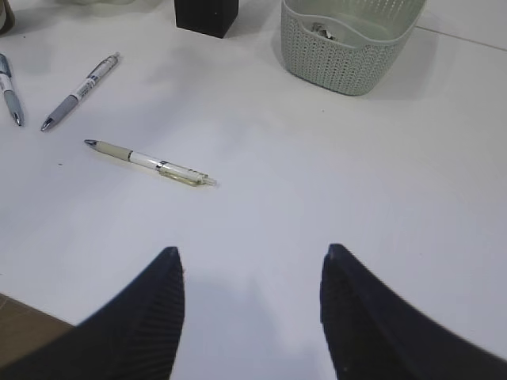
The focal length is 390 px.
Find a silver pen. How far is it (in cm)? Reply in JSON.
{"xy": [109, 62], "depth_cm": 49.5}
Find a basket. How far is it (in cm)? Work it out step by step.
Position in the image: (341, 43)
Opposite edges: (282, 47), (402, 47)
Size in the image = 402 - 282 = 120 px
True size: about 14.3 cm
Depth = focal length * true size / size in the image = 390 * 14.3 / 120 = 46.5 cm
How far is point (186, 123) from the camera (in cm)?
45.2
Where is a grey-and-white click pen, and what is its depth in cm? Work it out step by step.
Position in the image: (191, 177)
Opposite edges: (84, 142), (214, 185)
Size in the image = sqrt((214 - 84)^2 + (185 - 142)^2) = 137 px
True size: about 14.8 cm
Depth = focal length * true size / size in the image = 390 * 14.8 / 137 = 42.1 cm
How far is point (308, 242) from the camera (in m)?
0.371
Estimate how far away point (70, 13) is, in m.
0.565
